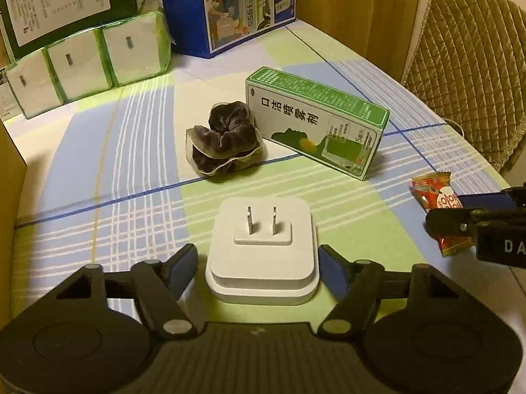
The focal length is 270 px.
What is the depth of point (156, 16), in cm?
28.9
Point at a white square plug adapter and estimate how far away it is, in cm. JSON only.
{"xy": [263, 245], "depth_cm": 13.7}
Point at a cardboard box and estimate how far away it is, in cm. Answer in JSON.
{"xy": [324, 123], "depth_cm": 19.7}
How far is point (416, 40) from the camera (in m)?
0.680
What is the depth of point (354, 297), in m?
0.074
